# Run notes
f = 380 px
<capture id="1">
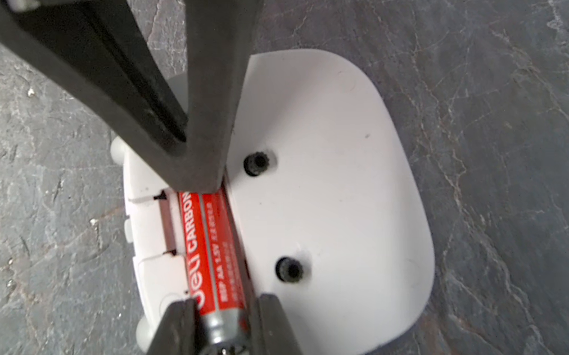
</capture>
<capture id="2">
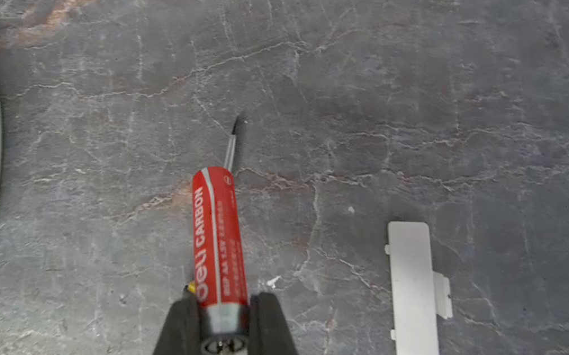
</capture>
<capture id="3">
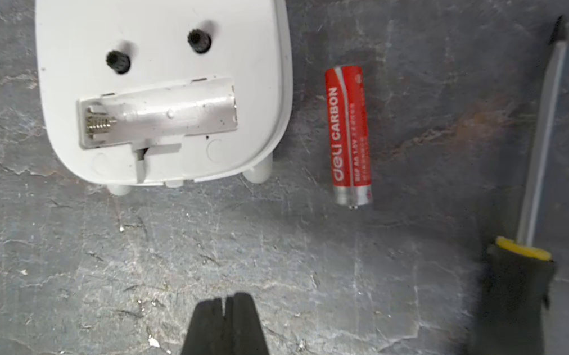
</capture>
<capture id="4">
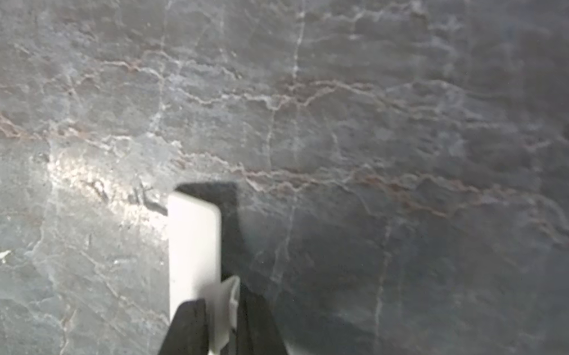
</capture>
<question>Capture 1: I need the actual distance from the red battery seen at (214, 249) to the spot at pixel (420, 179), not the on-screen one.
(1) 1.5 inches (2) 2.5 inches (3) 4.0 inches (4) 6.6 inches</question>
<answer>(3) 4.0 inches</answer>
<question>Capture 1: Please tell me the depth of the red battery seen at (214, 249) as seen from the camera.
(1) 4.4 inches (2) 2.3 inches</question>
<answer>(1) 4.4 inches</answer>
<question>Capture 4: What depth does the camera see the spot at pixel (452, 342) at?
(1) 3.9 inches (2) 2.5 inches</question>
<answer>(1) 3.9 inches</answer>
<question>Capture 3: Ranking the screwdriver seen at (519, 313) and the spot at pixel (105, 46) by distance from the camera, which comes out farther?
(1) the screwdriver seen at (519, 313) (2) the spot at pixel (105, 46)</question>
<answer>(1) the screwdriver seen at (519, 313)</answer>
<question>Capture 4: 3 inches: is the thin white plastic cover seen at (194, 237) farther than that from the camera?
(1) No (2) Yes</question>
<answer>(2) Yes</answer>
